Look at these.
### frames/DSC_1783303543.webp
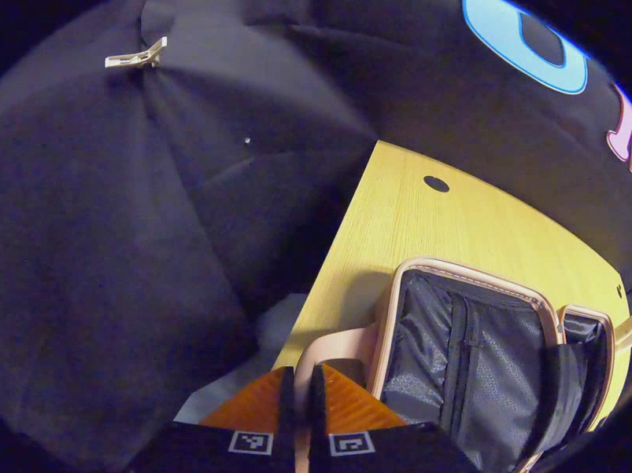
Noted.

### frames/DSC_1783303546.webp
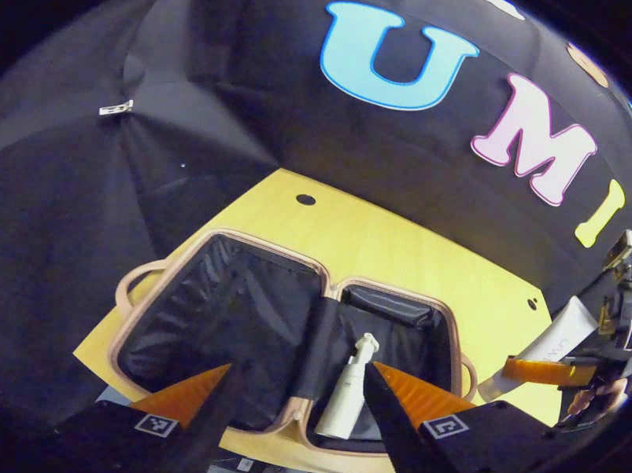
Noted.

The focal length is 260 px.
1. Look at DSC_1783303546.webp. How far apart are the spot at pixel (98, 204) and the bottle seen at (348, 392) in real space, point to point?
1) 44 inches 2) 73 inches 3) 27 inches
3
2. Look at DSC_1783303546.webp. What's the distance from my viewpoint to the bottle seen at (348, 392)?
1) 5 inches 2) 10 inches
2
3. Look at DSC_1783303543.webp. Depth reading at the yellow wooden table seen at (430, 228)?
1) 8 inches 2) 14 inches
2
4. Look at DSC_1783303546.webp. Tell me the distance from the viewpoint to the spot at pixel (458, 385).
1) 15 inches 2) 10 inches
2
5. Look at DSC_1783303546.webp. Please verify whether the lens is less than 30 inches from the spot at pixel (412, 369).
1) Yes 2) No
1
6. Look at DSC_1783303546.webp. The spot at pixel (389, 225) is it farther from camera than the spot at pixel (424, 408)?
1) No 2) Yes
2
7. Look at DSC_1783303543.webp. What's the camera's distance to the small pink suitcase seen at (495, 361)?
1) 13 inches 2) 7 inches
2
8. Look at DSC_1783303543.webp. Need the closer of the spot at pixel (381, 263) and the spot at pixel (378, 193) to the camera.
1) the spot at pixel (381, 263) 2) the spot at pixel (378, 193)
1
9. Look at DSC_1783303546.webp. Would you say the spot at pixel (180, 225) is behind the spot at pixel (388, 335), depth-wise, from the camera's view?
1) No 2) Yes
2
